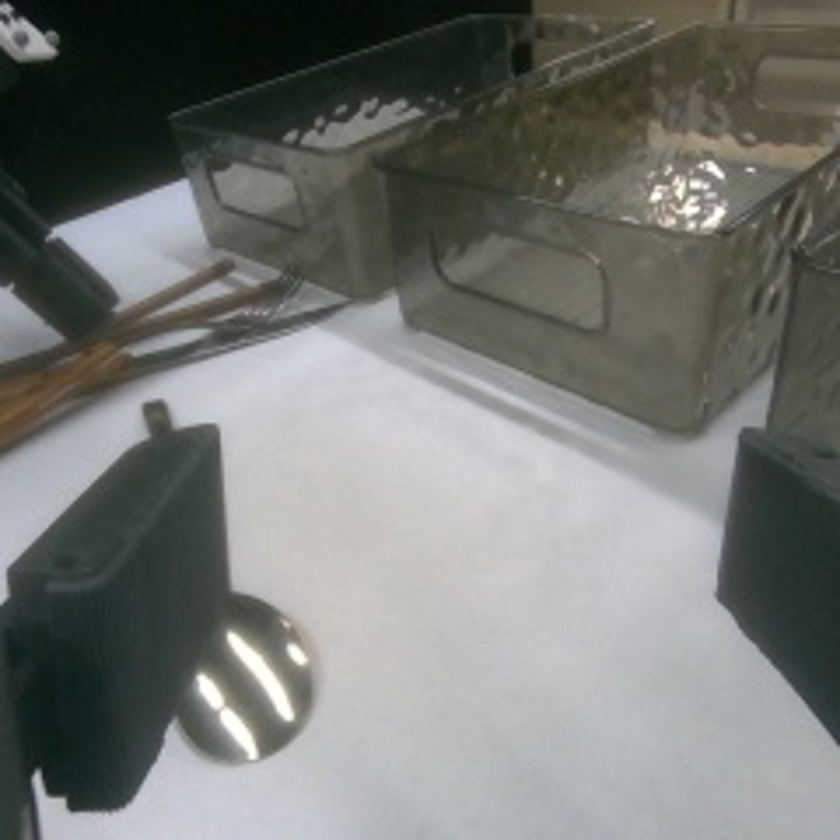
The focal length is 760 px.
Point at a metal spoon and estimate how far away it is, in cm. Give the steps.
Pixel: (250, 701)
Opposite edges: (221, 762), (286, 618)
Span in the image = √((286 − 221)² + (762 − 618)²) = 158 px
True span ≈ 4.3 cm
Depth = focal length × true span / span in the image = 760 × 4.3 / 158 = 20.7 cm
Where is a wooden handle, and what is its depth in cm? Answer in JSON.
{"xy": [5, 428], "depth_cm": 30.4}
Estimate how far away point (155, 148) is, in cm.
107.8
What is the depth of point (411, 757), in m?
0.18
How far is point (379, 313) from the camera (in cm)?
37.1
